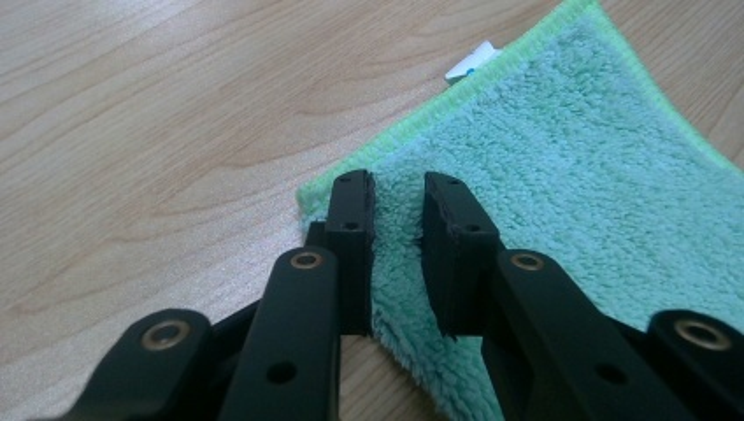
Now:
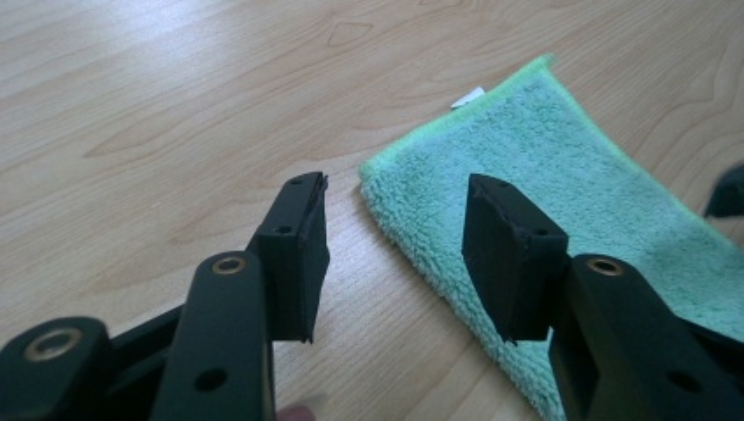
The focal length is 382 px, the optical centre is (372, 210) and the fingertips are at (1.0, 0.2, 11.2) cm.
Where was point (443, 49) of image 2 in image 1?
out of view
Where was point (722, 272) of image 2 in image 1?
out of view
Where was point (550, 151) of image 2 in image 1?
[592, 141]
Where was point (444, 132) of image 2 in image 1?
[428, 128]
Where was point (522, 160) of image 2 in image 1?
[549, 157]
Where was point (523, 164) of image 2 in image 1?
[552, 163]
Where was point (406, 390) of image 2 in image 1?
out of view
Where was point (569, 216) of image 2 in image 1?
[620, 244]
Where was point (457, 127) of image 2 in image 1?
[448, 117]
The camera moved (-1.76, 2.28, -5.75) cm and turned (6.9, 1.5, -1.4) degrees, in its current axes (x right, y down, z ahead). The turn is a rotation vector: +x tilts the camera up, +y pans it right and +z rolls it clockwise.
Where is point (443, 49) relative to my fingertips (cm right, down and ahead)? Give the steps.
Same point in image 1: out of view, so can't triangulate
Depth ≈ 21.5 cm
Right of the camera = (x - centre x) * depth / focal length = (443 - 372) * 21.5 / 382 = 4.0 cm
Down from the camera = (y - centre y) * depth / focal length = (49 - 210) * 21.5 / 382 = -9.1 cm
From the fingertips = (right, down, depth) - fingertips = (4.0, -9.1, 21.5) - (1.0, 0.2, 11.2) = (3.0, -9.3, 10.3) cm
If I closed now, would that point be between the fingertips? no
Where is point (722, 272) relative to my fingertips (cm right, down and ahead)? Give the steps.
Same point in image 1: out of view, so can't triangulate
Depth ≈ 16.5 cm
Right of the camera ≈ 15.3 cm
Down from the camera ≈ 2.7 cm
From the fingertips = (right, down, depth) - fingertips = (15.3, 2.7, 16.5) - (1.0, 0.2, 11.2) = (14.3, 2.5, 5.3) cm
If I closed now, would that point be between the fingertips? no
